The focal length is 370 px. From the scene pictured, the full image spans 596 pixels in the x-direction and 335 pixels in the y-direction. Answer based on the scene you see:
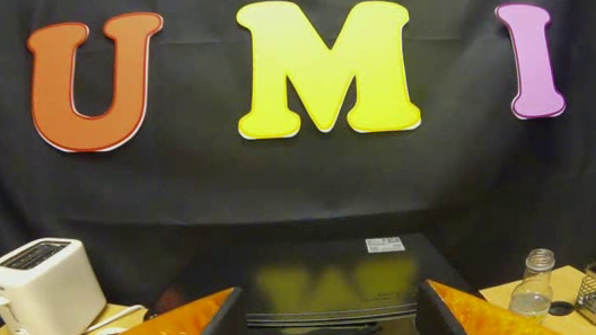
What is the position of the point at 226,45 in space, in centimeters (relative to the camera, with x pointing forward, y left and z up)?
(60.9, 13.4, 24.6)

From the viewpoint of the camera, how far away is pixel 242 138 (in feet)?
2.035

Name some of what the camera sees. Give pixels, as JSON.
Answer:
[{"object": "white toaster", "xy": [44, 288]}]

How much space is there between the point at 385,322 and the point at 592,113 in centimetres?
77.3

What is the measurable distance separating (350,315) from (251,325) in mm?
83

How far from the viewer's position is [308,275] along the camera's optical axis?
365 mm

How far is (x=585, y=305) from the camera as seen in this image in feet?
1.275

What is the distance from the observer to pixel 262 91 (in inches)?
24.34

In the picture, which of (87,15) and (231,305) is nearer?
(231,305)

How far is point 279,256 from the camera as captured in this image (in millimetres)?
426

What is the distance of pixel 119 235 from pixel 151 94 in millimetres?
301

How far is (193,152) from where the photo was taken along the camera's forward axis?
616mm

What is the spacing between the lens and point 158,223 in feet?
2.021

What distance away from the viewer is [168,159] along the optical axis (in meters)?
0.613

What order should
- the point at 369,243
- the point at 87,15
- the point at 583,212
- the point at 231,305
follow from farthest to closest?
the point at 583,212 → the point at 87,15 → the point at 369,243 → the point at 231,305

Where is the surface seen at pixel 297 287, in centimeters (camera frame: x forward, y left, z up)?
(33.9, 0.3, -13.5)

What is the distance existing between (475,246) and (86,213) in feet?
2.512

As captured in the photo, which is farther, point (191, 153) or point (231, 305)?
point (191, 153)
